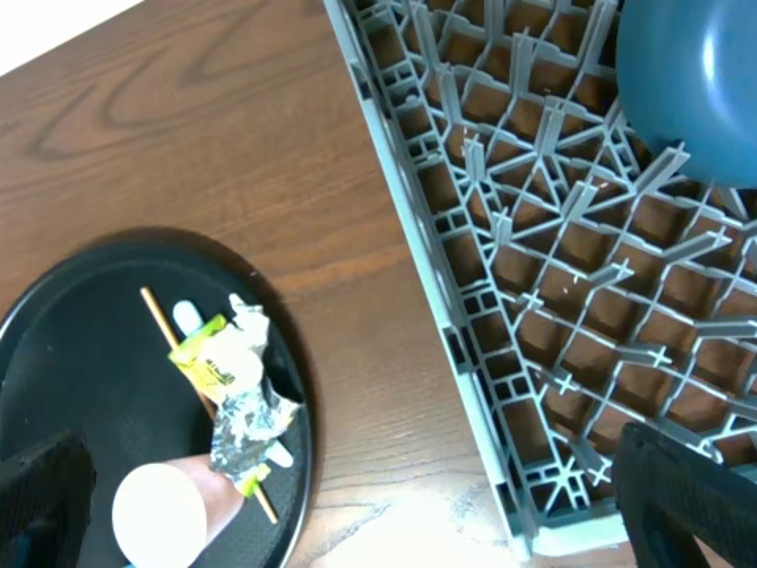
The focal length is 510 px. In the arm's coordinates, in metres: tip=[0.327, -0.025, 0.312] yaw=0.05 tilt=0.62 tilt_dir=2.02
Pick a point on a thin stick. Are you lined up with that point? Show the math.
Thin stick: pixel (145, 291)
Spot straight below the gripper: (454, 388)
Error right in the image ≈ -0.289 m
Error up in the image ≈ 0.076 m
Image right, in the arm's axes = (cos(yaw), sin(yaw)) = (cos(0.05), sin(0.05)) = (0.999, 0.050)
Image up, in the arm's axes = (-sin(yaw), cos(yaw)) = (-0.050, 0.999)
Move = error right × image right + error up × image up = -0.289 × (0.999, 0.050) + 0.076 × (-0.050, 0.999) = (-0.293, 0.061) m
New position = tip + move = (0.327, -0.025) + (-0.293, 0.061) = (0.034, 0.036) m
Distance to move = √((-0.293)² + 0.061²) = 0.299 m
Lined up (within 0.02 m)? 0.299 ≥ 0.02, so no
